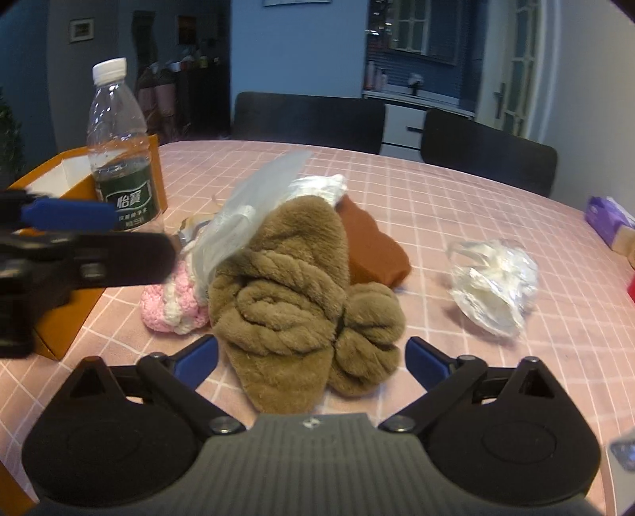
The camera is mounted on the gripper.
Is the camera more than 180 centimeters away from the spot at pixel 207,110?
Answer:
Yes
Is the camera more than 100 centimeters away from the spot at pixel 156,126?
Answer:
Yes
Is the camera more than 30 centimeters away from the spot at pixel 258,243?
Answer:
No
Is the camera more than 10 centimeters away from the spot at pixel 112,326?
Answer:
Yes
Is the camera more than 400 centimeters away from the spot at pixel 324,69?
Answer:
No
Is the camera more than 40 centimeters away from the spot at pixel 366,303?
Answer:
No
